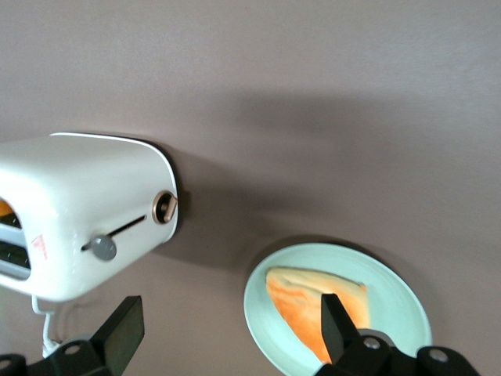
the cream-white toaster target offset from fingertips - left: 13.7 cm, up: 2.1 cm, forward: 9.7 cm
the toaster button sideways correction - left: 11.3 cm
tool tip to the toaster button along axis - 8.8 cm
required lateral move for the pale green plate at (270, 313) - right
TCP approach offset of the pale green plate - 20.9 cm
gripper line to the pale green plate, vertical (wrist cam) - down: 13.2 cm
